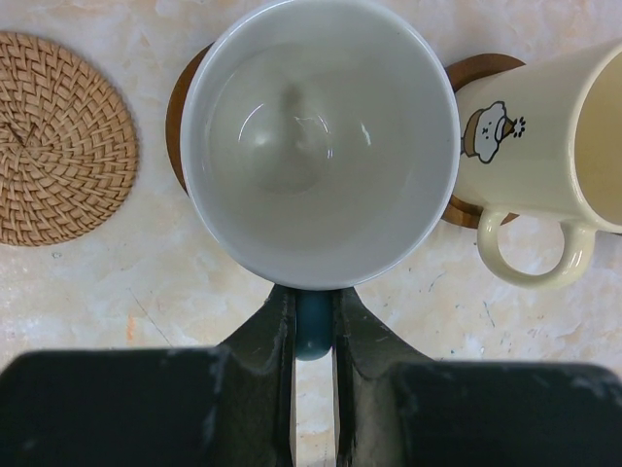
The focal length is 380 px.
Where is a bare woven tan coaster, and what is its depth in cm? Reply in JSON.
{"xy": [58, 136], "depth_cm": 18.4}
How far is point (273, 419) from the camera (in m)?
0.061
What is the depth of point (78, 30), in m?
0.183
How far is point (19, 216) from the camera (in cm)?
18.7
